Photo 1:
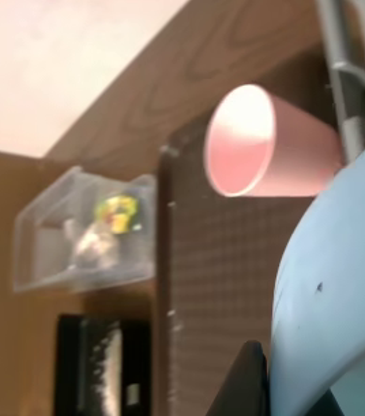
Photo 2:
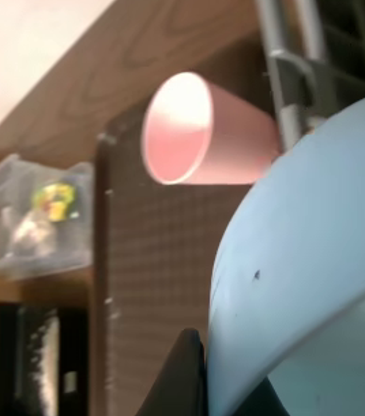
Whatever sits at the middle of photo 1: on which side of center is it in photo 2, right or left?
left

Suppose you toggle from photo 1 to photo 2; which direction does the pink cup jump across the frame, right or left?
left

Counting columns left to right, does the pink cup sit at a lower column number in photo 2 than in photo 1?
yes

